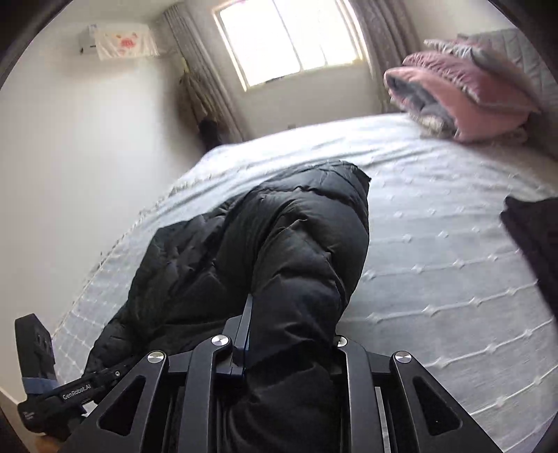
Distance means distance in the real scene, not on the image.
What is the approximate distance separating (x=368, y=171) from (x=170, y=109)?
6.807 ft

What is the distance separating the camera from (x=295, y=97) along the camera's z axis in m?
1.80

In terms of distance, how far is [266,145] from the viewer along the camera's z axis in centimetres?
110.4

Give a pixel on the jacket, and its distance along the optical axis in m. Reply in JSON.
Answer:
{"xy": [279, 237], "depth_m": 0.110}

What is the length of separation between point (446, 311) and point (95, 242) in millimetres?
1668

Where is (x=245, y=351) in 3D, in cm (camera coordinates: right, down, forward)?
(-1.3, 4.1, 7.3)

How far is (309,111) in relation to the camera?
1869 mm

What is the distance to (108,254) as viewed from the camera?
641mm

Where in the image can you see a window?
[289, 38]

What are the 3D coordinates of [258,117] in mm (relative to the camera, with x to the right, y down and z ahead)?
(-227, -1286, 1974)

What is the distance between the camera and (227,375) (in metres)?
0.06

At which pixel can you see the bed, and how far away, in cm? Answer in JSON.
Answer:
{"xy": [436, 261], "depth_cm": 23.3}

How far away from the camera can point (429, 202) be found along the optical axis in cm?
33.1

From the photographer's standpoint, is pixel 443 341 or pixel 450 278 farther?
pixel 450 278

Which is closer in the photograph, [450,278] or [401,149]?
[450,278]

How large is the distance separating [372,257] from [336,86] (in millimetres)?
2108

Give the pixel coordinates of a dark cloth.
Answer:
(534, 240)

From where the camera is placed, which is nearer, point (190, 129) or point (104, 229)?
point (104, 229)

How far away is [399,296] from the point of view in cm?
21.8

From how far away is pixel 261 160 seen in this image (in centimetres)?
84.9

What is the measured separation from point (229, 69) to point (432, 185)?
7.504 feet
